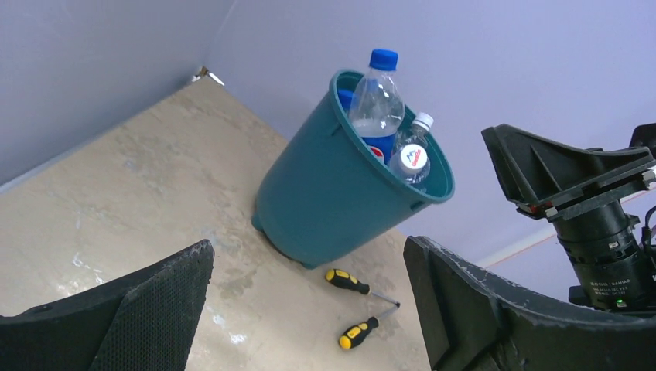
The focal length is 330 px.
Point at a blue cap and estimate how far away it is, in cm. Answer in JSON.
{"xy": [384, 59], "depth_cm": 36.4}
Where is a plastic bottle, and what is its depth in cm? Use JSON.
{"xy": [418, 131], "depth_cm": 55.5}
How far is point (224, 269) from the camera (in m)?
0.492
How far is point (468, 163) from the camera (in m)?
0.759
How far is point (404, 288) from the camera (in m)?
0.744
